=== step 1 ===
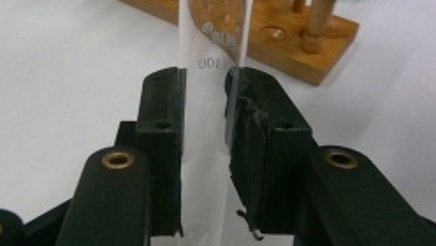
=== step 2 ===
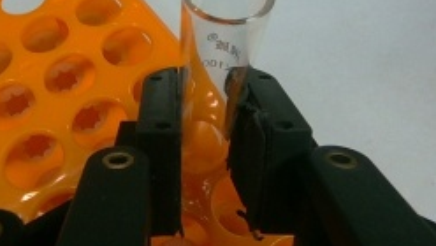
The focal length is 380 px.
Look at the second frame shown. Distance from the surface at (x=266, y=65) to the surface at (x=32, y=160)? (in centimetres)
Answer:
around 12 cm
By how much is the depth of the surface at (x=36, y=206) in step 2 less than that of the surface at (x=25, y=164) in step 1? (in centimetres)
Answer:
11 cm
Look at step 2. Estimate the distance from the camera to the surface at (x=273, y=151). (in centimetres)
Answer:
around 8 cm
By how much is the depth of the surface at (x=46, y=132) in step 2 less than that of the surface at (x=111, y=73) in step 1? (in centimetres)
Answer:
15 cm
